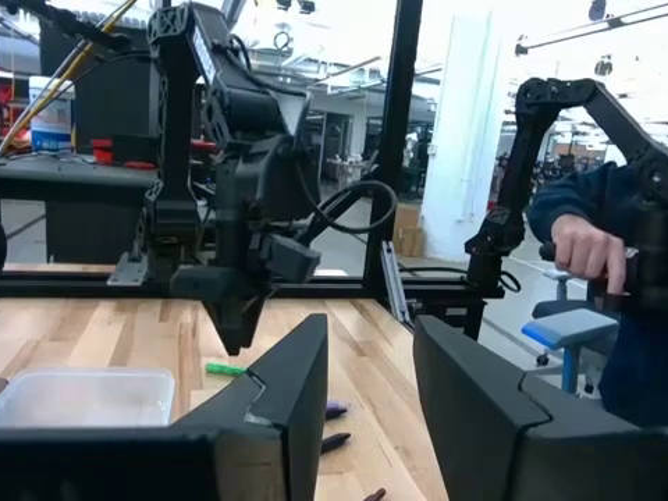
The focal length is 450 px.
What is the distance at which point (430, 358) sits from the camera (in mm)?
91

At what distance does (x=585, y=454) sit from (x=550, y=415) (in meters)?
0.015

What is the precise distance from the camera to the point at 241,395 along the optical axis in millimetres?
66

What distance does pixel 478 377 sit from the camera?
73 mm

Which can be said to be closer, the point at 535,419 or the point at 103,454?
the point at 103,454

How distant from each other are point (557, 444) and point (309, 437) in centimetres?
3.8

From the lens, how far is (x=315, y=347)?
0.085m

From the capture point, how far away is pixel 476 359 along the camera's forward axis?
0.080 meters

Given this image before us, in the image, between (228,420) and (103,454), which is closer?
(103,454)

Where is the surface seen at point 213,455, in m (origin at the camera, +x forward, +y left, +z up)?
(0.035, 0.009, -0.016)

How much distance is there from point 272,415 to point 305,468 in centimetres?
1.8

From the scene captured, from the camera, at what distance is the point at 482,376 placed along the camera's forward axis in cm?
7.3

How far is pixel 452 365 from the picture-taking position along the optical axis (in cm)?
8.0

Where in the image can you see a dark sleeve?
(589, 199)

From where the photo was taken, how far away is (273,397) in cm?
6.6

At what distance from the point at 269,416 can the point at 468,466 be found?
3.7 centimetres

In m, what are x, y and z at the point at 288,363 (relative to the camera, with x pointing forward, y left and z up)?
(0.078, 0.008, -0.020)
